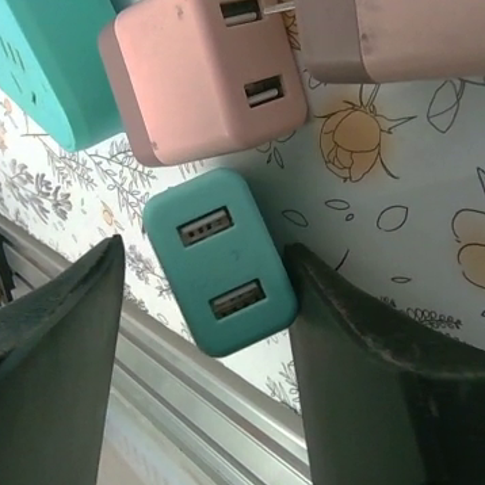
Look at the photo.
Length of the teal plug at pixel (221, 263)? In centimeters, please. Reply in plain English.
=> The maximum extent of the teal plug at pixel (221, 263) is roughly 4.3 cm.
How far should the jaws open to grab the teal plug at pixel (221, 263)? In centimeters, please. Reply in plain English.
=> For the teal plug at pixel (221, 263), the width is 2.7 cm.
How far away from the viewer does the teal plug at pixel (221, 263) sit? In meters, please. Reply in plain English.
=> The teal plug at pixel (221, 263) has a depth from the camera of 0.129 m.
